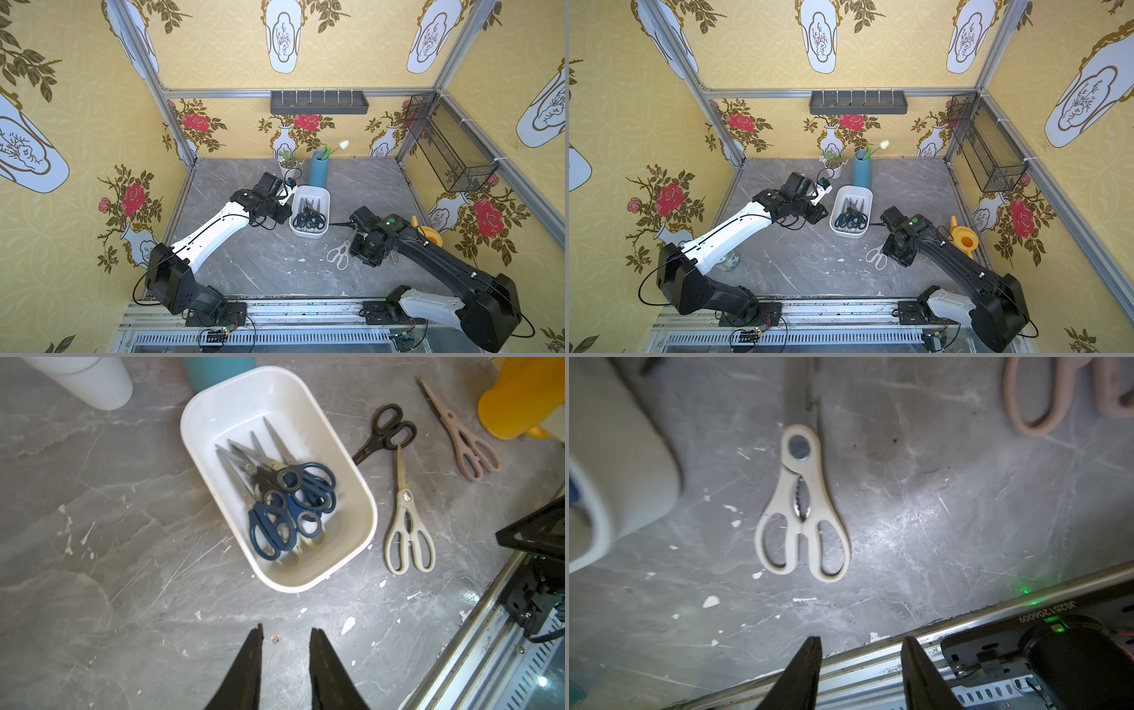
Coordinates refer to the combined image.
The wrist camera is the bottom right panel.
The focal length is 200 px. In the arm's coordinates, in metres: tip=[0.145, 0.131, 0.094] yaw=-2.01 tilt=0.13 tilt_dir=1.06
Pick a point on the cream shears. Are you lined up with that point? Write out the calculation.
Cream shears: at (803, 510)
Where the gripper would land: (870, 544)
Gap right in the image ≈ -0.061 m
Gap up in the image ≈ 0.028 m
Image right, in the arm's axes = (cos(yaw), sin(yaw)) = (cos(-2.01), sin(-2.01)) = (-0.425, -0.905)
Image up, in the arm's axes = (-sin(yaw), cos(yaw)) = (0.905, -0.425)
Move = gap right × image right + gap up × image up = -0.061 × (-0.425, -0.905) + 0.028 × (0.905, -0.425) = (0.051, 0.043) m
Target = tip + move = (0.145, 0.131) + (0.051, 0.043) = (0.196, 0.174) m
Distance to move = √(0.051² + 0.043²) = 0.067 m
Lined up (within 0.02 m)? 0.067 ≥ 0.02, so no
